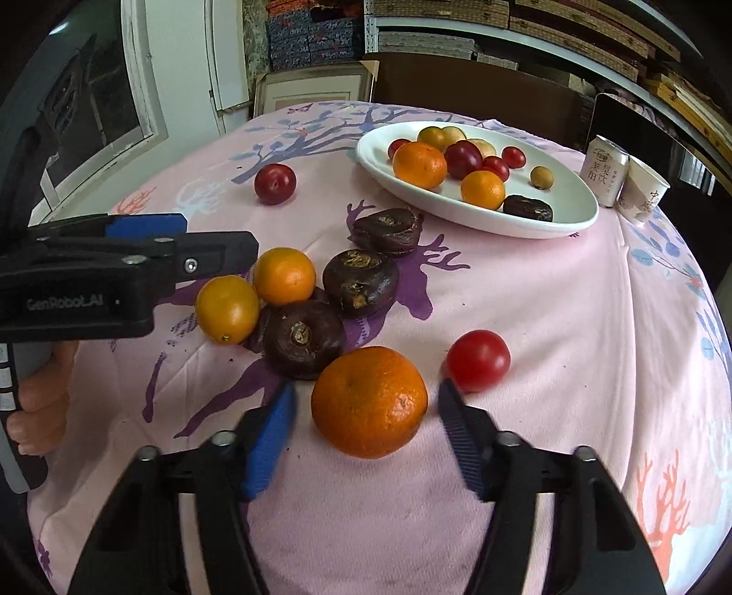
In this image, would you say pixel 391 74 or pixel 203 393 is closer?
pixel 203 393

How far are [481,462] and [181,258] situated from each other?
0.116m

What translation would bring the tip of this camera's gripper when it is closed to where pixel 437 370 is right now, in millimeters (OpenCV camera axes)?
(34, -7, 8)

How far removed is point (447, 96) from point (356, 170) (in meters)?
0.935

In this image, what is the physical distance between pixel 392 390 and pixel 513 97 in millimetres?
1146

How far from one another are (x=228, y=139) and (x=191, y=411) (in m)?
0.465

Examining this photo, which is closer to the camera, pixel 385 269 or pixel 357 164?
pixel 385 269

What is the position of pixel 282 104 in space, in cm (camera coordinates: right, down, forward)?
(-40.4, -99.0, 103.1)

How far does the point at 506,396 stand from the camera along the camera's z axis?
12.6 cm

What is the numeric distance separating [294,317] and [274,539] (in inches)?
4.15

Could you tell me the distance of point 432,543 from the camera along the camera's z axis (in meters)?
0.086

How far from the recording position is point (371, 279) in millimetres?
145

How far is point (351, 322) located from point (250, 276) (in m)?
0.082

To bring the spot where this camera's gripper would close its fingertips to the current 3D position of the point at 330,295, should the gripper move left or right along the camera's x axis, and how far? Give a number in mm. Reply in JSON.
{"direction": "left", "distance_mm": 21}

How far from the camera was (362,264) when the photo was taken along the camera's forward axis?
153mm

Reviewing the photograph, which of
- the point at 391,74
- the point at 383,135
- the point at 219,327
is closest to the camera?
the point at 219,327

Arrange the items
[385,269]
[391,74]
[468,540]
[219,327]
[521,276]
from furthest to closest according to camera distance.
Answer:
[391,74], [521,276], [385,269], [219,327], [468,540]

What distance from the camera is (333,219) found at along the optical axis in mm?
214

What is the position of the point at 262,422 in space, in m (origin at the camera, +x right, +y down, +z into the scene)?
(-0.036, 0.037, 0.086)

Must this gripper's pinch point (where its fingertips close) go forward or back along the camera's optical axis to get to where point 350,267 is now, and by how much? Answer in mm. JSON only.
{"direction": "forward", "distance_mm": 21}

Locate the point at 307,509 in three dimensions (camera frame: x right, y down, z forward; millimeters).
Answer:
(-26, 83, 96)

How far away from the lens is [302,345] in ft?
0.415

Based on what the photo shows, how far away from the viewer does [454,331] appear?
0.151 m

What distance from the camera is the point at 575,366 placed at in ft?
0.435

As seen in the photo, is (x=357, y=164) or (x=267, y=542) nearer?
(x=267, y=542)

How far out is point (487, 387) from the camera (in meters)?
0.121

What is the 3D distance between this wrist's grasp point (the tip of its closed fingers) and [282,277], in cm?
7.1
